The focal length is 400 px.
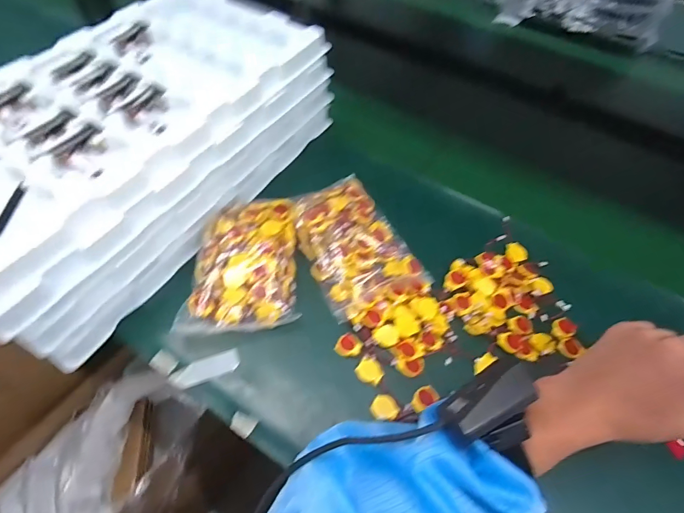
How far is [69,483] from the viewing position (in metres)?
0.688

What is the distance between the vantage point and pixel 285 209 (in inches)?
17.91

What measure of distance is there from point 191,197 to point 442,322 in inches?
11.20

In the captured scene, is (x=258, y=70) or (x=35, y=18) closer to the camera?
(x=258, y=70)

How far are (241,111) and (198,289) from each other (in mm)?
190

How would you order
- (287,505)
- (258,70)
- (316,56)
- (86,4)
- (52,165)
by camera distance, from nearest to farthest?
(287,505) → (52,165) → (258,70) → (316,56) → (86,4)

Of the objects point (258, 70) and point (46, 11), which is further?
point (46, 11)

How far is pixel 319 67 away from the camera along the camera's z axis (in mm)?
488

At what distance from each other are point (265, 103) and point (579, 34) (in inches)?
30.60

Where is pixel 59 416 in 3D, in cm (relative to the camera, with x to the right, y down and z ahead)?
(-51.6, 29.4, 73.8)

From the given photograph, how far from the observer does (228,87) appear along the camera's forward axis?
0.421 metres

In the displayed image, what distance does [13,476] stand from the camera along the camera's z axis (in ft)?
2.308

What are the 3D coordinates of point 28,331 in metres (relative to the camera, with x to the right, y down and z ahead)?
(-0.253, 0.061, 0.326)

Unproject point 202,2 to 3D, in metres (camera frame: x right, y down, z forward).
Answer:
(-0.178, -0.326, 0.511)

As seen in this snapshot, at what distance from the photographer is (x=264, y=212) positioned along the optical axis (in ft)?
1.457

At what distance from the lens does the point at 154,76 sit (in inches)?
17.11

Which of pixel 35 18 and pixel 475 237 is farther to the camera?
pixel 35 18

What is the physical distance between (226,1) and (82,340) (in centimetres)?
44.2

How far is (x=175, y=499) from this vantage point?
676mm

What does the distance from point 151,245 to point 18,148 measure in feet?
0.462

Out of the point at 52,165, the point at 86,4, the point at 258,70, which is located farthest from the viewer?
the point at 86,4

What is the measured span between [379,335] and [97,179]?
30.0 cm

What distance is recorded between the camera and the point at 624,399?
28.9 centimetres
